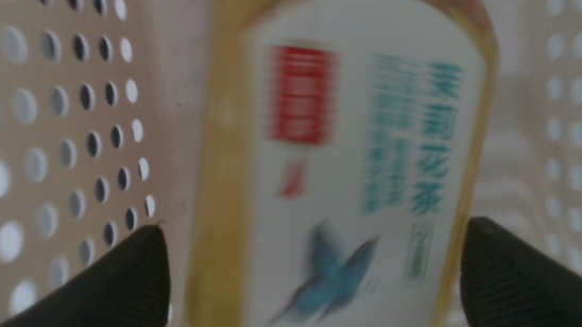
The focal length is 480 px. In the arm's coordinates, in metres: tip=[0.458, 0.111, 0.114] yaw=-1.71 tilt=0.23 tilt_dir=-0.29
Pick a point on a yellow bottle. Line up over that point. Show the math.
Yellow bottle: at (345, 147)
Where the gripper would land: (313, 258)
Gap right in the picture: about 0.009 m
Gap up in the picture: about 0.028 m
Picture right, in the arm's axes = (cos(yaw), sin(yaw)) = (cos(-1.71), sin(-1.71)) = (-0.139, -0.990)
Picture up, in the arm's axes = (-sin(yaw), cos(yaw)) = (0.990, -0.139)
Move = gap right * picture right + gap up * picture up = 0.009 * (-0.139, -0.990) + 0.028 * (0.990, -0.139) = (0.026, -0.013) m
Target = tip + move = (0.458, 0.111) + (0.026, -0.013) = (0.484, 0.098) m
Distance to move = sqrt(0.026^2 + (-0.013)^2) = 0.029 m
Lined up to begin with (within 0.02 m)? 0.029 >= 0.02, so no
